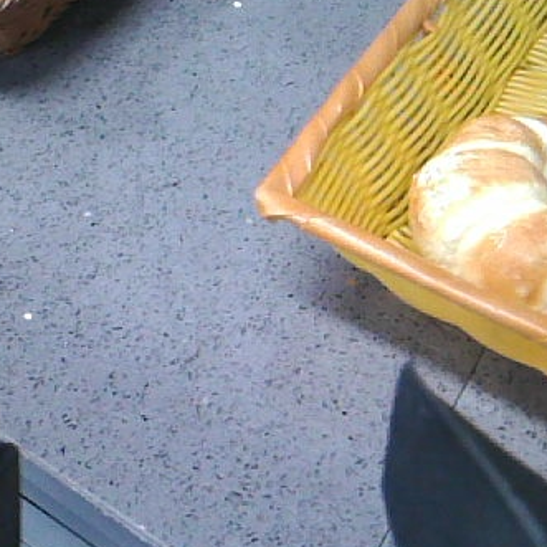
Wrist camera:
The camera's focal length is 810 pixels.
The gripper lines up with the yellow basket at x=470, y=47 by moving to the right.
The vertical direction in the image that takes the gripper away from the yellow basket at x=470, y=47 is down.
